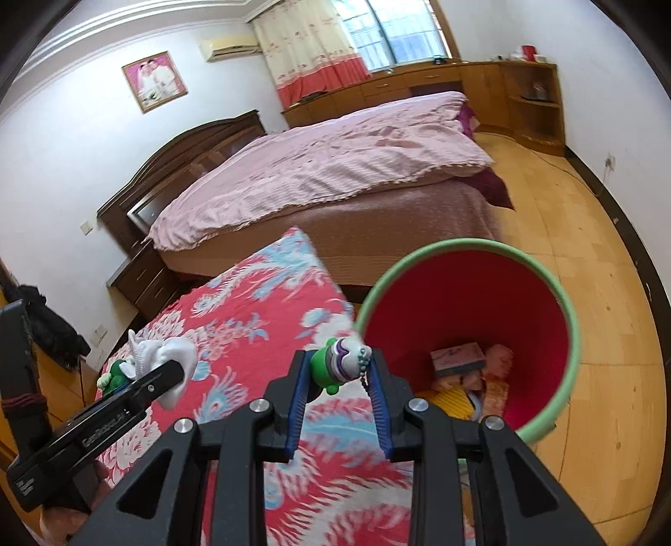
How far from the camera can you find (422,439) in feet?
0.205

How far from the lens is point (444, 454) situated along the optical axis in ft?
0.174

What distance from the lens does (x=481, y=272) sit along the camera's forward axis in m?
0.285

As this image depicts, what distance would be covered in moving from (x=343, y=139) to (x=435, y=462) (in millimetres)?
1306

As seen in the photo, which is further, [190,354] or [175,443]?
[190,354]

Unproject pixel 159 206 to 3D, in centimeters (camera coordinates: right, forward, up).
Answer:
(-143.2, 163.8, 68.7)

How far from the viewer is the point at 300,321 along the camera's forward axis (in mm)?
270

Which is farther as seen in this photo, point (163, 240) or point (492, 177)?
point (163, 240)

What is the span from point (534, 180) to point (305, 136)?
64.54 inches

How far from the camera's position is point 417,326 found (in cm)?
36.1

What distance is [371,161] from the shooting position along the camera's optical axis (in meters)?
0.660

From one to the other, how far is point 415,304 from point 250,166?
1.758m

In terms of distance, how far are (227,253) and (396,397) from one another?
3.762ft

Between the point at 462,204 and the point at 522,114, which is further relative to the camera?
the point at 522,114

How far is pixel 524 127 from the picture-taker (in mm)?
1472

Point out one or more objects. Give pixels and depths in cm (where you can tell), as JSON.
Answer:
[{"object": "cloth", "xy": [164, 357], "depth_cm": 16.1}, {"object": "bead chain", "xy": [364, 355]}]

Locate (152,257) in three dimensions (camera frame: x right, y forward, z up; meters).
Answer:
(-1.286, 1.451, 0.239)

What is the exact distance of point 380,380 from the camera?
0.092 meters
